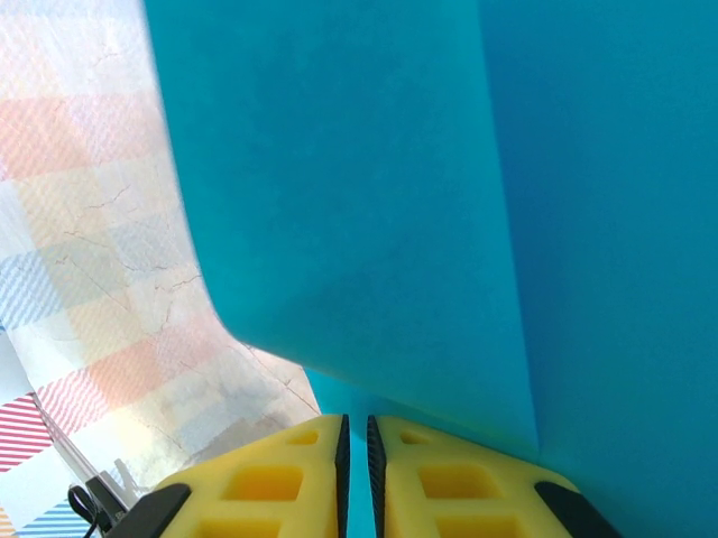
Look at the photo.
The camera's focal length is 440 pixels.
(1) If you measured from the camera, would the spot at (x=278, y=405) or the spot at (x=236, y=34) be closer? Return JSON.
Solution: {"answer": "spot at (x=236, y=34)"}
(2) If you measured from the camera, would the spot at (x=377, y=19) or the spot at (x=139, y=187) be closer? Return JSON.
Solution: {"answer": "spot at (x=377, y=19)"}
(3) If you measured from the camera, would the spot at (x=559, y=435) or the spot at (x=247, y=278) be closer? Return JSON.
Solution: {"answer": "spot at (x=559, y=435)"}
(4) Depth to the spot at (x=304, y=286), please. Give it in inches. No need to be exact. Return JSON.
Solution: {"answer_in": 3}
(5) What distance is there between the spot at (x=139, y=187) and the spot at (x=559, y=435)? Give it in inches. No need to be exact. Return JSON.
Solution: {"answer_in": 5}
